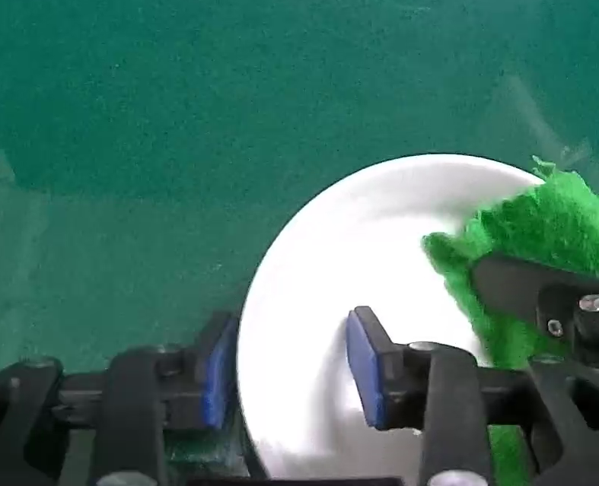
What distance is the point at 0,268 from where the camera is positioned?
187 mm

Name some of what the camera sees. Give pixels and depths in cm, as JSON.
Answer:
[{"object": "glossy green tabletop", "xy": [209, 43], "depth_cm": 24.4}]

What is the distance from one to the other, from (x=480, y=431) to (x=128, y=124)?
0.190m

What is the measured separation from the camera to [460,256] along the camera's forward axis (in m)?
0.167

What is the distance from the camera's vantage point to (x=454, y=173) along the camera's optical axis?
16.2cm

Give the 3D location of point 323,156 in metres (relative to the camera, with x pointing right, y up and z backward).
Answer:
(0.009, 0.034, -0.222)

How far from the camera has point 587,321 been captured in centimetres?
12.6

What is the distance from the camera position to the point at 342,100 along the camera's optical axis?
9.29 inches

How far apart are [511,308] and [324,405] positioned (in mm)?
64

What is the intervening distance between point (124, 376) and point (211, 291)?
0.099m

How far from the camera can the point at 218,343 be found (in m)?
0.124

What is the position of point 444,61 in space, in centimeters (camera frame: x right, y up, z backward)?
(7.0, 8.5, -25.3)

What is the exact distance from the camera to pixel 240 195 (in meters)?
0.211

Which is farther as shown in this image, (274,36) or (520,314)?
(274,36)

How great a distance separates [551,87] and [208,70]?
0.547 ft

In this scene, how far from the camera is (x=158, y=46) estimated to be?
240mm

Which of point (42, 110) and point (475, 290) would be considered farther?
point (42, 110)

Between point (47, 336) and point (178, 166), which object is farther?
point (178, 166)
